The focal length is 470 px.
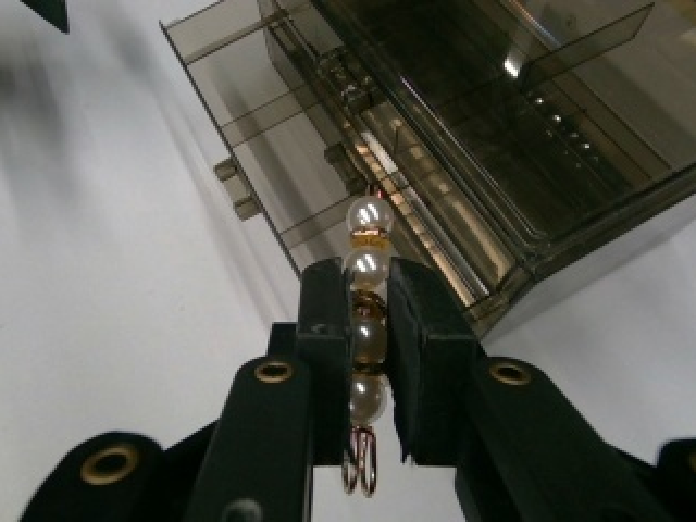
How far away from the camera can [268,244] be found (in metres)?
0.27

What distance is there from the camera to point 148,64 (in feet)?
1.09

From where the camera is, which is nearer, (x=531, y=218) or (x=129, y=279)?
(x=531, y=218)

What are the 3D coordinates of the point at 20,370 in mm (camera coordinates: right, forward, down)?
(-180, 246, 61)

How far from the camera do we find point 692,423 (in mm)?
228

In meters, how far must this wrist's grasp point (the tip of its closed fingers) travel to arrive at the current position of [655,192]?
0.12

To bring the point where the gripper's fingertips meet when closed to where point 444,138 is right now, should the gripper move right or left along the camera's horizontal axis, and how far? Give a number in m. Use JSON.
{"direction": "right", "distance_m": 0.033}

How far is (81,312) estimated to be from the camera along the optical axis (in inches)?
10.17

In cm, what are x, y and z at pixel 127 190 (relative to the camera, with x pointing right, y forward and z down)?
(-14.0, 29.0, -4.5)

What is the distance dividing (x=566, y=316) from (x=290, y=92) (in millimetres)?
216

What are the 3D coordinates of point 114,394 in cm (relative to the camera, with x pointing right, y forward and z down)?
(-12.3, 23.9, 7.0)

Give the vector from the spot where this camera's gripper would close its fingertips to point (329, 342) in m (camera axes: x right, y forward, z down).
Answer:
(-0.004, -0.039, 0.004)

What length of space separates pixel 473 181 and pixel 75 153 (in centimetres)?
26.9

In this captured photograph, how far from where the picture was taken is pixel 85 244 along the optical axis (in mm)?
275

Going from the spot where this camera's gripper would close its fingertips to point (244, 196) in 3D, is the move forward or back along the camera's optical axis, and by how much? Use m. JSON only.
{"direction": "forward", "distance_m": 0.112}

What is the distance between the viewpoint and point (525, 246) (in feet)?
0.50

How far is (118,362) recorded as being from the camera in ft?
0.81

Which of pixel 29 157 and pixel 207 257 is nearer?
pixel 207 257

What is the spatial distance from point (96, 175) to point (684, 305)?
34.5 cm

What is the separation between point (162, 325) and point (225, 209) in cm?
7.7

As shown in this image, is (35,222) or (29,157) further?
(29,157)

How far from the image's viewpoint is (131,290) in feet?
0.86

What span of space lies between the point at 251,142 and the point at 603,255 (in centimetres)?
21.1

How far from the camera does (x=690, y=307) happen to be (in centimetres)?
25.0

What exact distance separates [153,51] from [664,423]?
1.268 feet

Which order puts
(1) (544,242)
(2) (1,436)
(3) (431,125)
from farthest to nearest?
(2) (1,436) → (3) (431,125) → (1) (544,242)

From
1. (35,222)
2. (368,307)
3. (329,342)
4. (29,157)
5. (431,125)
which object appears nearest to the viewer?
(329,342)
